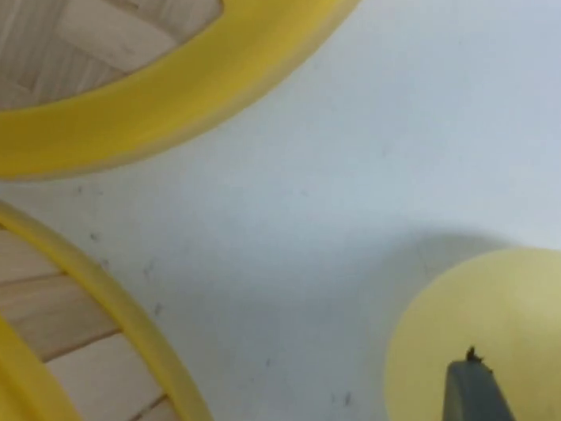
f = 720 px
Say which is more distant from the camera: point (225, 247) or point (40, 276). Answer in a sentence. -> Comparing point (225, 247) with point (40, 276), the object at greater depth is point (225, 247).
Looking at this photo, is point (490, 303) or point (354, 234) farther from where the picture was taken? Answer in a sentence. -> Of point (490, 303) and point (354, 234), the one sitting further away is point (354, 234).
What's the depth of point (350, 130) in this frame (millimetres)? Answer in a sentence. -> From the lens, point (350, 130) is about 175 millimetres away.
Guess how far point (201, 219) is from the lens. Measure in millimetres. Answer in a sentence. -> Along the camera's viewing axis, point (201, 219) is 183 millimetres out.
Could you work out the distance between point (225, 247) and point (149, 13) (millimetres)? Answer in a sentence. -> Point (225, 247) and point (149, 13) sit about 58 millimetres from each other.
Estimate the distance between the camera and point (149, 13). Measure in millimetres. Answer in a sentence. -> The image puts point (149, 13) at a depth of 164 millimetres.
how far away is point (490, 303) from point (201, 219)
Measure in millimetres. Answer in a sentence. -> A straight line from point (201, 219) to point (490, 303) would be 78 millimetres long.
